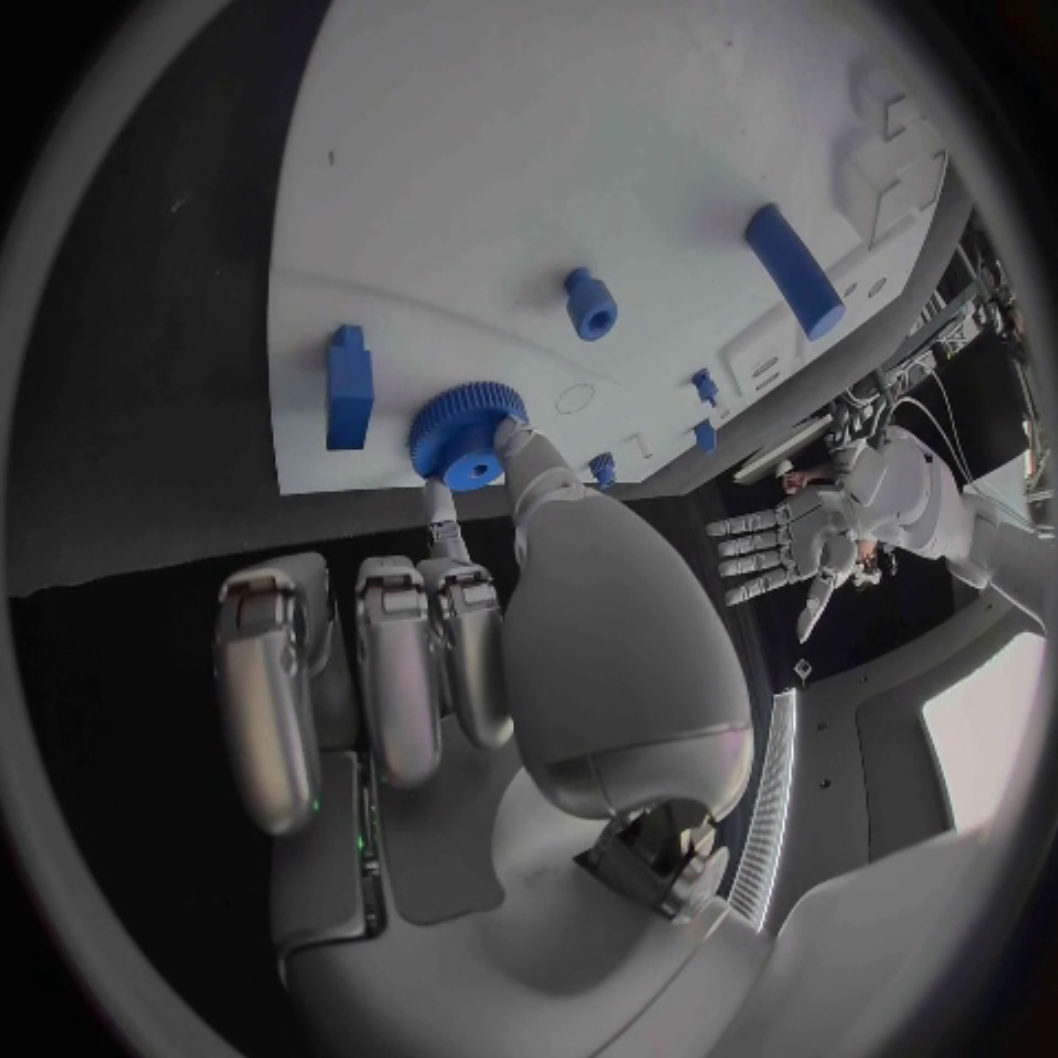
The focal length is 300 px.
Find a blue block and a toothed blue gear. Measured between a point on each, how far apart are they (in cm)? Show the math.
Blue block: pixel (351, 384), depth ≈ 7.1 cm
Toothed blue gear: pixel (452, 435), depth ≈ 12.9 cm
Gap in the image plane ≈ 1.7 cm
Depth gap = 12.9 - 7.1 = 5.8 cm
Distance = √(gap in the image plane² + depth gap²) = √(1.7² + 5.8²) = 6.0 cm
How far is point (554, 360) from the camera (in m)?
0.12
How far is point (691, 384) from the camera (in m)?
0.19
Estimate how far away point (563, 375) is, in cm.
13.7
